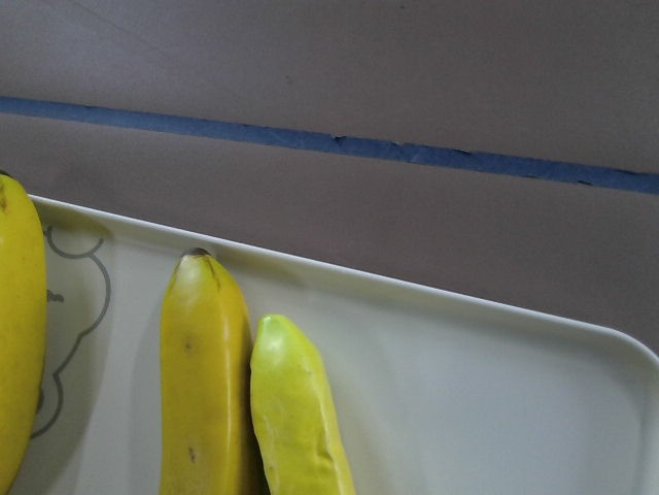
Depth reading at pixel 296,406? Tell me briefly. The depth is 17.6 cm.
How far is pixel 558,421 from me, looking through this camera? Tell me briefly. Pixel 558,421 sits about 19.4 cm away.
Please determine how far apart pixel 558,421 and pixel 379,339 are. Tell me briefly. Just about 7.9 cm.
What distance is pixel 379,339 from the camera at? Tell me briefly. Maybe 21.0 cm.
